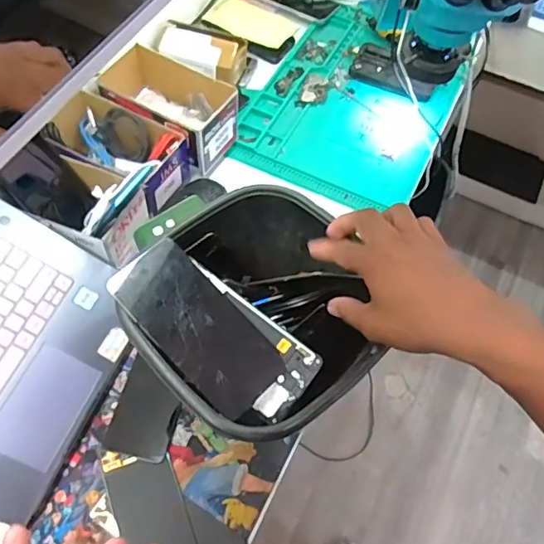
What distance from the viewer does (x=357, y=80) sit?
3.017ft

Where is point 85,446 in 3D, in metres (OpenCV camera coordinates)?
(-0.211, 0.198, 0.586)

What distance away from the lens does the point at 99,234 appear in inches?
24.29

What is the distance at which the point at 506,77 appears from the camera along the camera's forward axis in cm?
114.5

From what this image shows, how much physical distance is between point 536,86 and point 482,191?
674 mm

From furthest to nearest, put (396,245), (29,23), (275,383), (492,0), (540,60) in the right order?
(29,23) → (540,60) → (492,0) → (275,383) → (396,245)

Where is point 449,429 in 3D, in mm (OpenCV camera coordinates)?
(482, 428, 1399)

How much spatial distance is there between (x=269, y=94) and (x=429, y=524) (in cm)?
111.8

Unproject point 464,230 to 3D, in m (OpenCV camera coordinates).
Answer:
(0.652, -0.141, 1.752)

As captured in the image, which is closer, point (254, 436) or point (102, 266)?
point (254, 436)

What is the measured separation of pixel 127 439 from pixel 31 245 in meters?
0.253

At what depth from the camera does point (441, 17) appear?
65.6 centimetres

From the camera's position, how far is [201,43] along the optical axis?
2.760 feet

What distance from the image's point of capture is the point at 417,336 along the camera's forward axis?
1.202 feet

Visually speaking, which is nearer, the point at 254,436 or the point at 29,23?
the point at 254,436

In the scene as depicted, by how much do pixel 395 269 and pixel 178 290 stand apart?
18.6 centimetres

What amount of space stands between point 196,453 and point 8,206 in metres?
0.365

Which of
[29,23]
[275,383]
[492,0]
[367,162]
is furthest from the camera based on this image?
[29,23]

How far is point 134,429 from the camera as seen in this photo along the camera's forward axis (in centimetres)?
59.6

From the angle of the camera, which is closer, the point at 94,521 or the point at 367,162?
the point at 94,521

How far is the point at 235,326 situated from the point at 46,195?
17.16 inches

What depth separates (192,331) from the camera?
0.438 metres

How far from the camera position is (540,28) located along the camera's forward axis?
1.009 m
